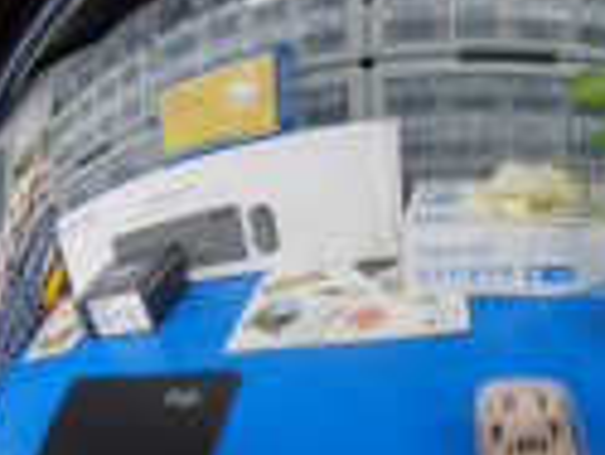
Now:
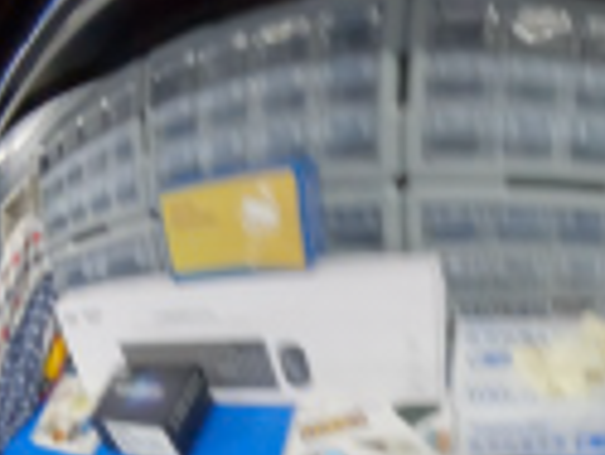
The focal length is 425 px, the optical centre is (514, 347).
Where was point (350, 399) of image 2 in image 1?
[315, 262]
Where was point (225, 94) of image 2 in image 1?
[220, 12]
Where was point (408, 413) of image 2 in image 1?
[366, 268]
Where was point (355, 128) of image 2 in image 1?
[328, 23]
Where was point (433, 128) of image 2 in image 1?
[394, 17]
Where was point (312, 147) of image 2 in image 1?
[290, 40]
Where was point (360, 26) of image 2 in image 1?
out of view
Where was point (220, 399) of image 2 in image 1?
[196, 278]
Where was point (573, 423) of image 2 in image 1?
[520, 247]
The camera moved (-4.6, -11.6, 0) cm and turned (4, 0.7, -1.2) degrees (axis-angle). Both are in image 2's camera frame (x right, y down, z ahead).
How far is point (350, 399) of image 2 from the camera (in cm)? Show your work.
Match in image 1: (315, 262)
Lens distortion: too large to triangulate
Estimated depth ≈ 39.7 cm
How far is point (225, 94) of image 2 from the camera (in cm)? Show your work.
Match in image 1: (220, 12)
Lens distortion: too large to triangulate
Estimated depth ≈ 26.6 cm
